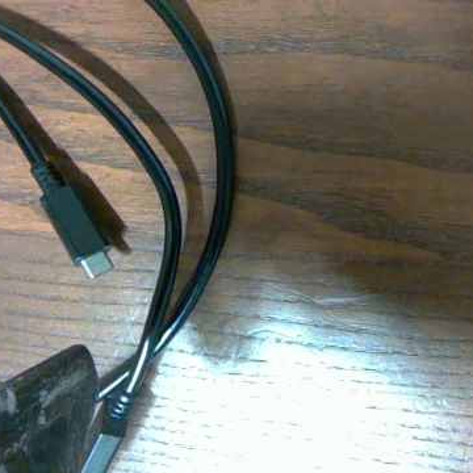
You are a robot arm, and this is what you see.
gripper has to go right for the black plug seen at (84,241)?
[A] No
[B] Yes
[A] No
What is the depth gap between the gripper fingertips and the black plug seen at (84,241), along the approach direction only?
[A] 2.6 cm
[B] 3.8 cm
[B] 3.8 cm
